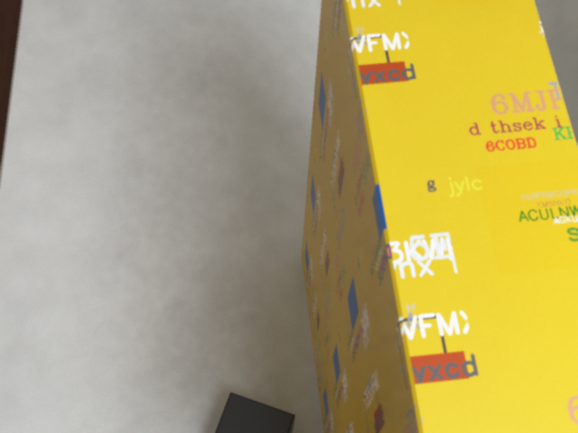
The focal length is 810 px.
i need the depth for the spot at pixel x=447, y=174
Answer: approx. 0.205 m
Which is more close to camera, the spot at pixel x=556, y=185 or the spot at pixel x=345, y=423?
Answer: the spot at pixel x=556, y=185
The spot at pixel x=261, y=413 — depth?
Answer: approx. 0.418 m
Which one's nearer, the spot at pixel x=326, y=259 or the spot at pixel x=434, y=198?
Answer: the spot at pixel x=434, y=198
